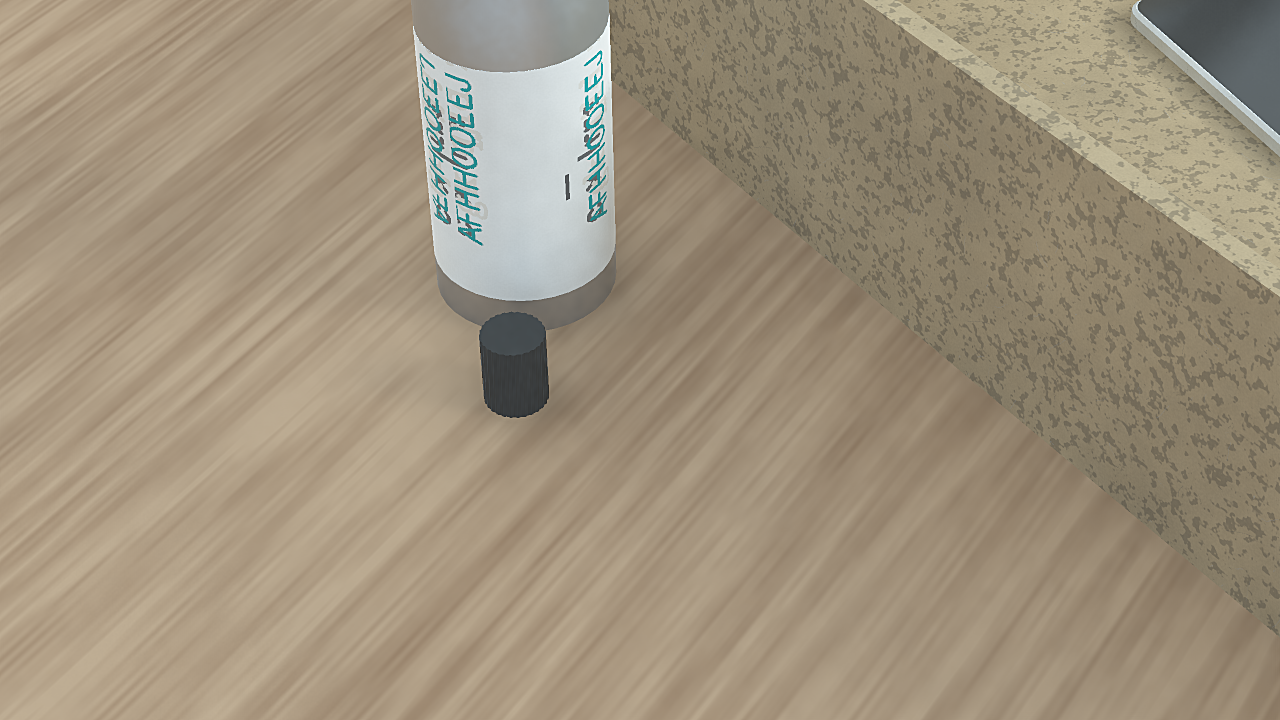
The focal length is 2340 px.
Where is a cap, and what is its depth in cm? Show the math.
Location: (514, 364)
Edge pixels: (510, 312), (518, 417)
Size in pixels = √((518 − 510)² + (417 − 312)²) = 105 px
True size ≈ 3.6 cm
Distance from the camera = focal length × true size / size in pixels = 2340 × 3.6 / 105 = 80.2 cm
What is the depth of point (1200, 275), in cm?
69.0
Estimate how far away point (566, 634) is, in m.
0.733
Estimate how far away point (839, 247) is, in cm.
85.7
